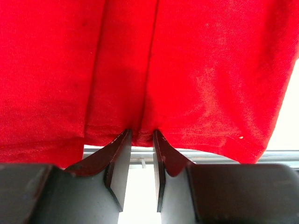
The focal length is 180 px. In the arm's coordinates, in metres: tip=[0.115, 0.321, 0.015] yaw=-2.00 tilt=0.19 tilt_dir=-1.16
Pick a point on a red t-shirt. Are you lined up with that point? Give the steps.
Red t-shirt: at (187, 70)
Going straight down, the gripper lands at: (141, 135)
Gap right in the image ≈ 0.032 m
Gap up in the image ≈ 0.053 m
Image right, in the arm's axes = (cos(yaw), sin(yaw)) = (cos(-2.00), sin(-2.00)) = (-0.416, -0.909)
Image up, in the arm's axes = (-sin(yaw), cos(yaw)) = (0.909, -0.416)
Move = gap right × image right + gap up × image up = 0.032 × (-0.416, -0.909) + 0.053 × (0.909, -0.416) = (0.035, -0.051) m
Goal = tip + move = (0.115, 0.321) + (0.035, -0.051) = (0.150, 0.270) m
Length of the move = √(0.035² + (-0.051)²) = 0.062 m
Lined up (within 0.02 m)? 0.062 ≥ 0.02, so no
